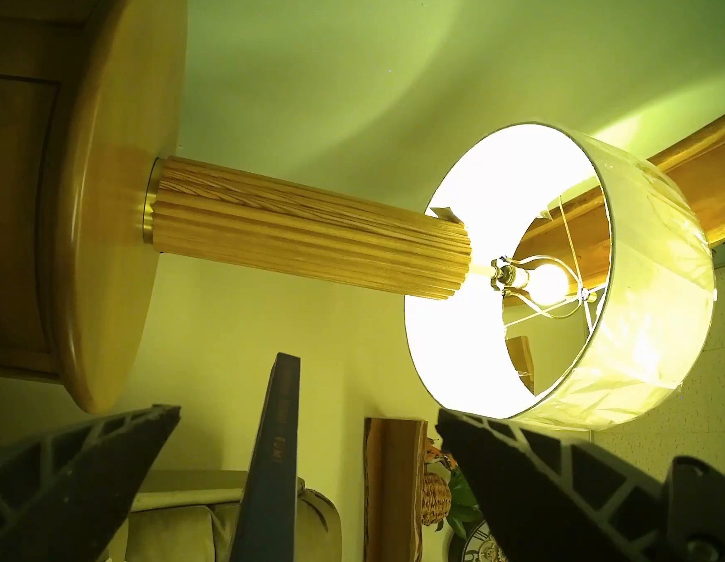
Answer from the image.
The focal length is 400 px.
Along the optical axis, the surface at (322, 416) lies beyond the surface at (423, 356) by 52 cm.
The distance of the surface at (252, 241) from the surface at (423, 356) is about 44 cm.
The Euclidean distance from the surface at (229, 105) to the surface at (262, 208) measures 45 cm.
